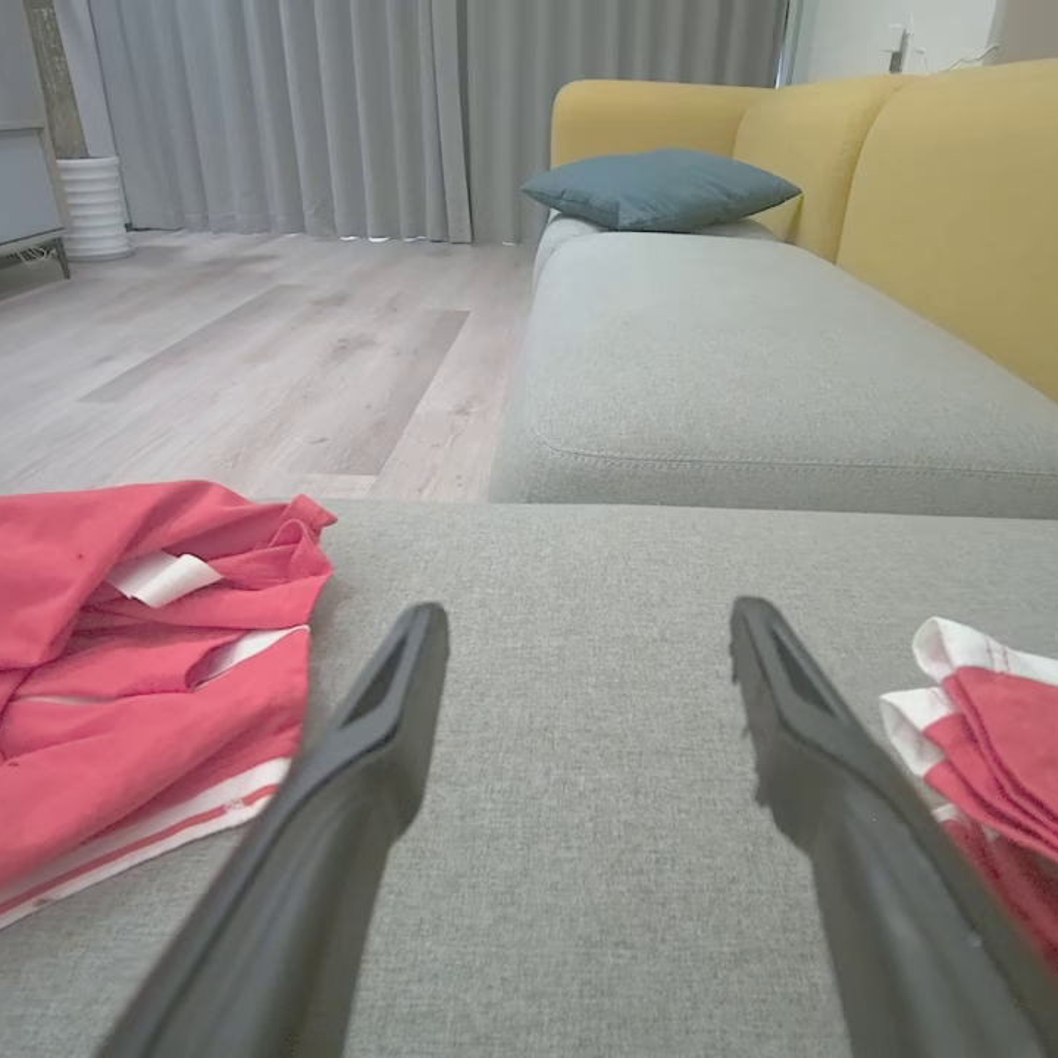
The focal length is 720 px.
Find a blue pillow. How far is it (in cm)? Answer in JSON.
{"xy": [660, 187], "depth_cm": 153.9}
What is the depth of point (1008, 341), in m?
0.867
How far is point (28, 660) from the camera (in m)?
0.252
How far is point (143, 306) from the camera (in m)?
2.239
